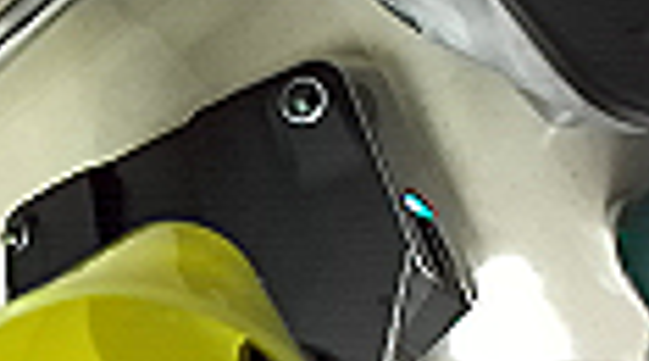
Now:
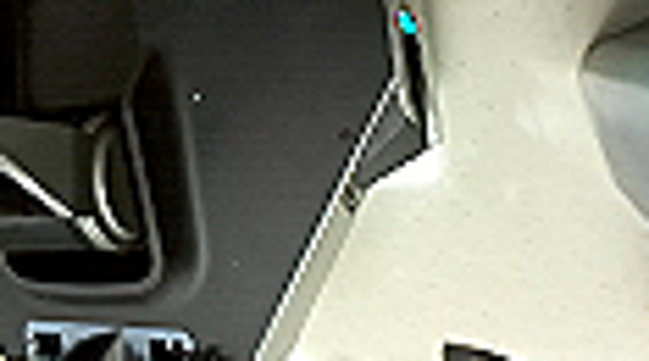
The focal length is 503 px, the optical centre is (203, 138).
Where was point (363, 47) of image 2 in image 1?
[381, 228]
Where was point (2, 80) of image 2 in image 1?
hidden
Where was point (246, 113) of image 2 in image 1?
[300, 291]
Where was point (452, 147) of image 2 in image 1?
[509, 311]
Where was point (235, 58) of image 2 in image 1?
[285, 246]
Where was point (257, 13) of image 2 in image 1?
[297, 211]
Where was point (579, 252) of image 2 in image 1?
out of view
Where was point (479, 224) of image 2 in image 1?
out of view
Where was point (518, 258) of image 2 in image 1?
out of view
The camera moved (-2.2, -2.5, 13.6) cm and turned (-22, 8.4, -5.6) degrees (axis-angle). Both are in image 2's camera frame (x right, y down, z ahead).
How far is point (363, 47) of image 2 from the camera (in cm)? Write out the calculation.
Same point in image 1: (381, 228)
Lens distortion: small
Without the rotation = (381, 228) rotated by (22, -8.4, 5.6) degrees = (301, 46)
Parallax in x = 301 − 363 = -62 px
Pixels from centre = 301 − 203 = 98 px
Depth = (focal length × move right − pixels from centre × move ahead) / parallax = (503 × (-2.2) − 98 × 13.6) / (-62) = (-1106.6 − 1332.8) / (-62) = -2439.4 / (-62) = 39.3 cm
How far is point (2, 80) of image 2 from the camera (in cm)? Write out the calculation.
Same point in image 1: hidden, so can't triangulate
Depth ≈ 57.6 cm
